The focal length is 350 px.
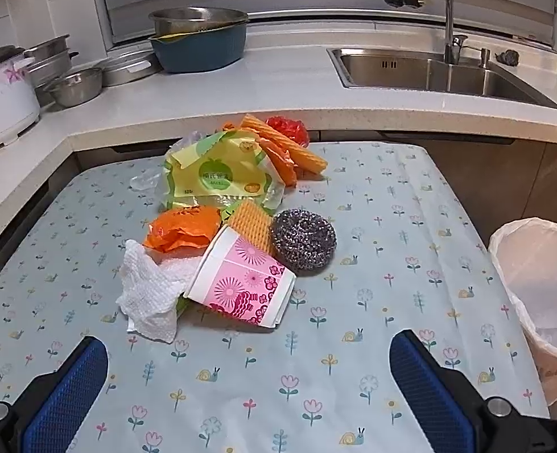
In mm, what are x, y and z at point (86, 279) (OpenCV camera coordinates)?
(-240, 66, 389)

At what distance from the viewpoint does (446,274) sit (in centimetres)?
35.3

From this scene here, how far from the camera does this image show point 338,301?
1.119 ft

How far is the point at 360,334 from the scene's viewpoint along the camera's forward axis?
1.009 feet

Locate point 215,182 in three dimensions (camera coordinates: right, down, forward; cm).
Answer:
(-8.1, -5.8, 45.1)

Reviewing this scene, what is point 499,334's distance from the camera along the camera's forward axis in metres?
0.285

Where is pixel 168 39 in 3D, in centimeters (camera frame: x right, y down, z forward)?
(-26.7, -47.4, 76.1)

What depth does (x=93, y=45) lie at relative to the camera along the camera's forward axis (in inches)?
38.92

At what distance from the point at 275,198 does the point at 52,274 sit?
0.319 meters

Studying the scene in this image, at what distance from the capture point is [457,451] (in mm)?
63

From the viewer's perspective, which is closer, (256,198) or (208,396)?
(208,396)

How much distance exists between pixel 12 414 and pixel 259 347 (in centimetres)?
26.1

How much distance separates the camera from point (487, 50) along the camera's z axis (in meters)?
0.859

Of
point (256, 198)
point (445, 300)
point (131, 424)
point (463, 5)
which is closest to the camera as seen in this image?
point (131, 424)

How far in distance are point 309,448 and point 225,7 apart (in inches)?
45.84

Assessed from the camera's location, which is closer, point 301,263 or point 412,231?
point 301,263

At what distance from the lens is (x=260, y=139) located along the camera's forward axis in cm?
44.1

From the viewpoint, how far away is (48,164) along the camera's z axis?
21.44 inches

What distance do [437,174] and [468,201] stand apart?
240 millimetres

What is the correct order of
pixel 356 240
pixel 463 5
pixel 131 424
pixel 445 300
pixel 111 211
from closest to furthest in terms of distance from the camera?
pixel 131 424, pixel 445 300, pixel 356 240, pixel 111 211, pixel 463 5

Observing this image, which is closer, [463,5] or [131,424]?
[131,424]

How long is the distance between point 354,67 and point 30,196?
910 millimetres

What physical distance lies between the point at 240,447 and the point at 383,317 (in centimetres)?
17.7
